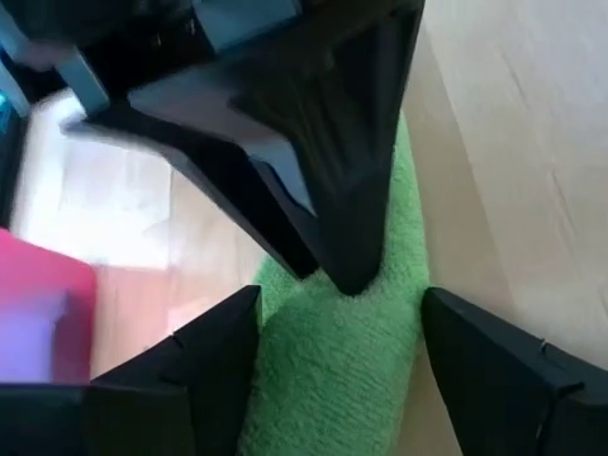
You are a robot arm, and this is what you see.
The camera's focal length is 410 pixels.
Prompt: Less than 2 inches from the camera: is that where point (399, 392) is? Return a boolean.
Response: False

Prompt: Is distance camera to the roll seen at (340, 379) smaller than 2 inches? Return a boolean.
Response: False

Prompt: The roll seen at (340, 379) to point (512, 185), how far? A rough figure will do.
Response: 2 inches

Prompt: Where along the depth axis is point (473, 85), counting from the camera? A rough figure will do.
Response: 4 inches

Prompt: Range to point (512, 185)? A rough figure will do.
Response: 4 inches

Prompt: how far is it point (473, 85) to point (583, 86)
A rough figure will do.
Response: 1 inch

